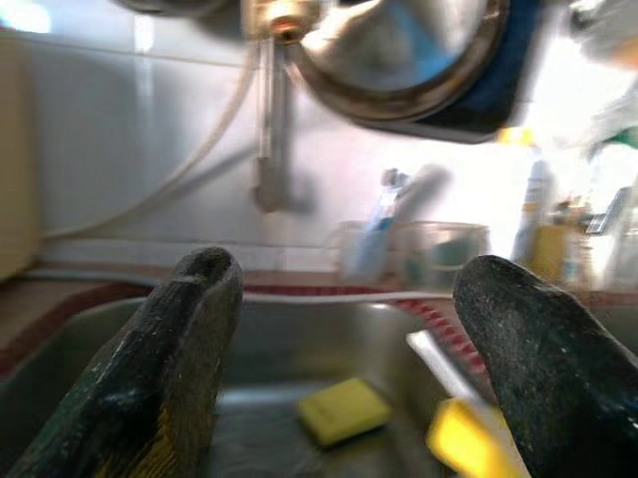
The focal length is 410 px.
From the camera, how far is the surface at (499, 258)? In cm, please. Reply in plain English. From where the picture was taken, the surface at (499, 258) is about 9.6 centimeters away.
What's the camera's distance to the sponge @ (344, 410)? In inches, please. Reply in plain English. The z-distance from the camera to the sponge @ (344, 410) is 19.4 inches.
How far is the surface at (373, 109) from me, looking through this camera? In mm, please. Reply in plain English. The surface at (373, 109) sits 514 millimeters from the camera.
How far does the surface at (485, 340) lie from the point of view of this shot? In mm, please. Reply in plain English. The surface at (485, 340) has a depth from the camera of 89 millimeters.
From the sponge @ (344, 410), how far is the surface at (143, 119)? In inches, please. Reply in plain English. The 3D distance between the sponge @ (344, 410) and the surface at (143, 119) comes to 17.6 inches.
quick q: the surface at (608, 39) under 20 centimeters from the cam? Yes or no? no
